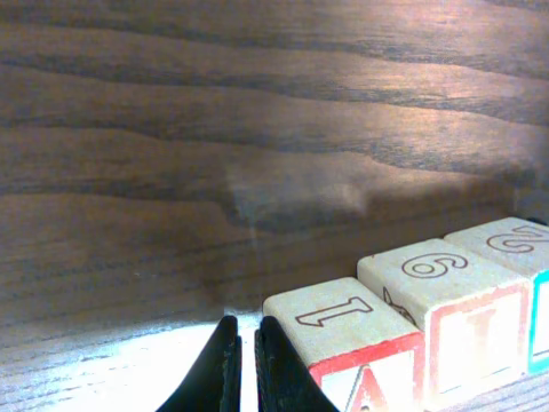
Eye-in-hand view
measured distance the surface at (x=20, y=390) to the surface at (x=297, y=151) - 9.2 cm.
sensor-to-surface at (x=142, y=94) distance - 8.1 cm.
closest between the surface at (x=20, y=390) and the surface at (x=439, y=213) - The surface at (x=20, y=390).
the surface at (x=297, y=151) z distance from camera - 9.8 cm.
the surface at (x=334, y=38) depth estimate - 9.4 cm.
viewer distance to the surface at (x=52, y=163) - 7.8 cm.
